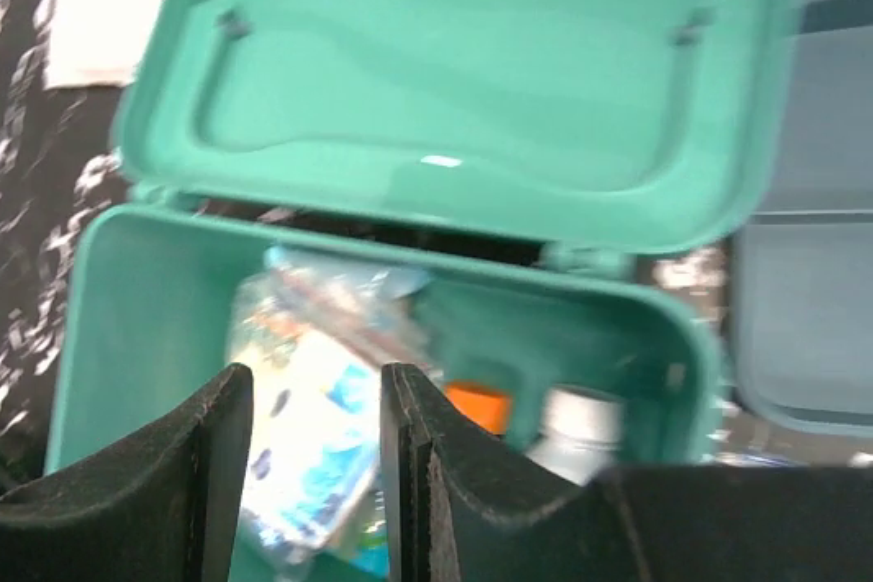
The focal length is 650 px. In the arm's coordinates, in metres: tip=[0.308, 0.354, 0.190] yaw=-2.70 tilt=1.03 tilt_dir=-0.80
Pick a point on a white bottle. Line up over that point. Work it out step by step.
White bottle: pixel (580, 440)
Spot straight below the gripper: (491, 360)
Offset right in the image ~ 0.043 m
Offset up in the image ~ -0.029 m
Image right, in the arm's axes = (cos(yaw), sin(yaw)) = (cos(-2.70), sin(-2.70)) = (-0.904, -0.427)
Image up, in the arm's axes = (-sin(yaw), cos(yaw)) = (0.427, -0.904)
Move = offset right * image right + offset up * image up = 0.043 * (-0.904, -0.427) + (-0.029) * (0.427, -0.904) = (-0.051, 0.008) m
Goal = tip + move = (0.308, 0.354) + (-0.051, 0.008) = (0.257, 0.362) m
Length of the move = sqrt((-0.051)**2 + 0.008**2) = 0.052 m
Lined up to begin with (within 0.02 m)? 0.052 >= 0.02, so no
